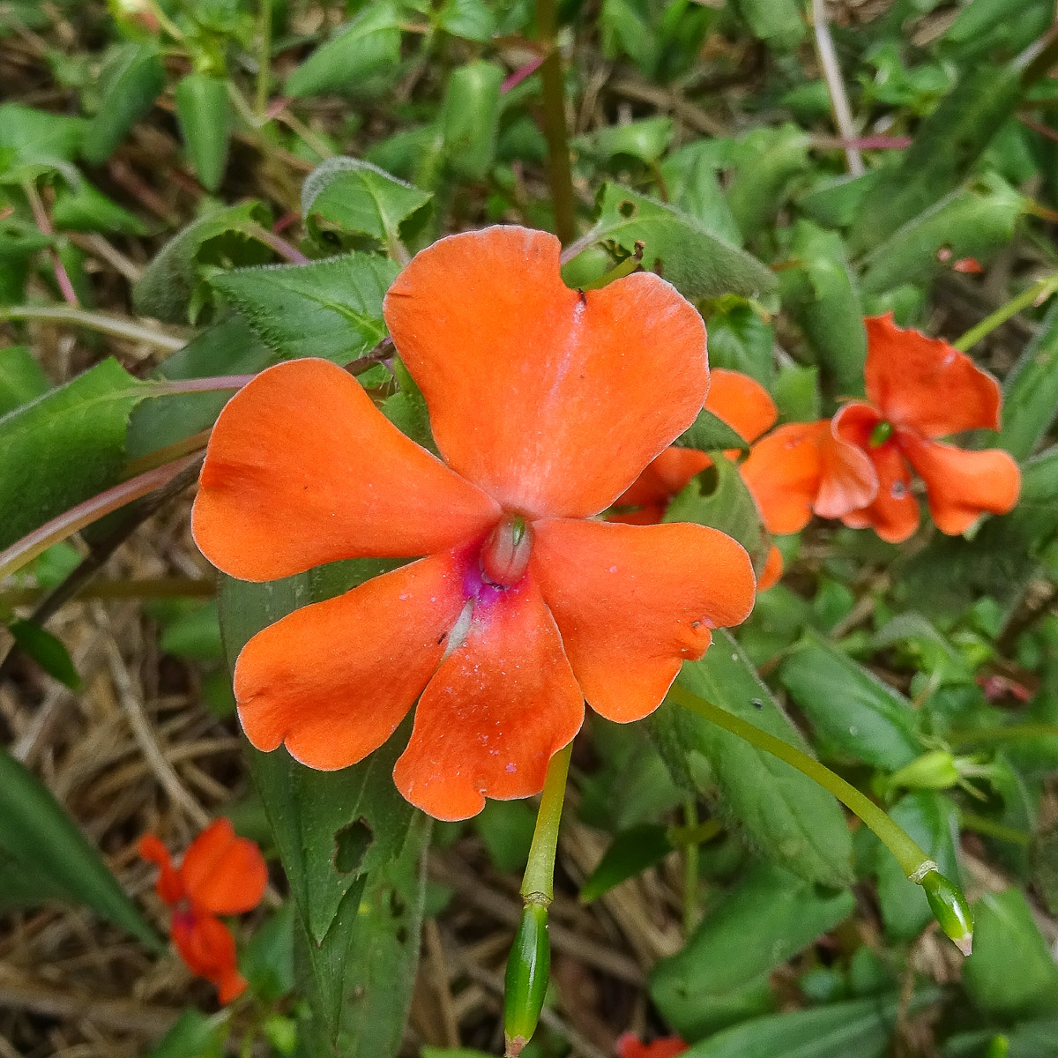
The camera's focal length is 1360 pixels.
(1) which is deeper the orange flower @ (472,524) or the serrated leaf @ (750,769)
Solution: The serrated leaf is deeper.
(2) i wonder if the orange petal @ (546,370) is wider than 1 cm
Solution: Yep.
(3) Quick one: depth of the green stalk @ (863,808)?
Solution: About 10 cm.
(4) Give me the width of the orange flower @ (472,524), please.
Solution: 4 cm or so.
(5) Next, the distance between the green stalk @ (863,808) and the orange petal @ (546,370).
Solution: About 4 cm, straight-line.
